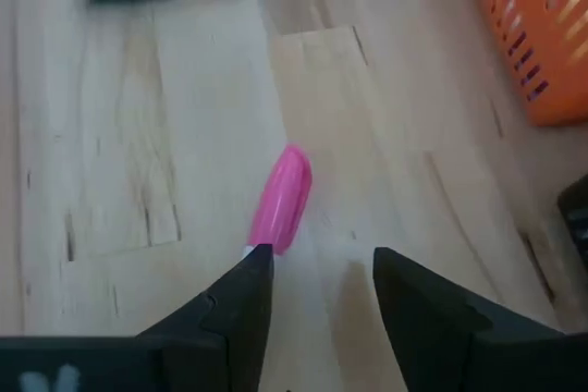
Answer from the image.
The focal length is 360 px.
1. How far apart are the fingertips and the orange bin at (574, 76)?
Approx. 3.7 inches
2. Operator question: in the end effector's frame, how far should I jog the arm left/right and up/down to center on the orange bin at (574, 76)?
Right: 3.0 inches; up: 2.1 inches
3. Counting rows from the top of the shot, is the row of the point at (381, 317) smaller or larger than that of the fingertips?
Larger
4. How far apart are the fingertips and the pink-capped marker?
Approx. 1.0 inches
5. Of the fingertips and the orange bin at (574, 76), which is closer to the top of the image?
The orange bin at (574, 76)
